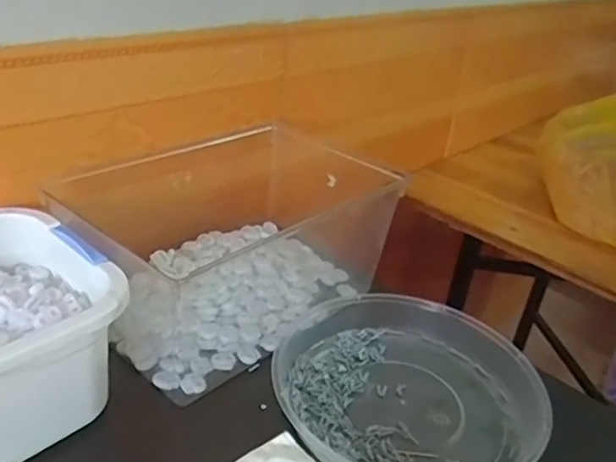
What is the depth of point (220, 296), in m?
0.550
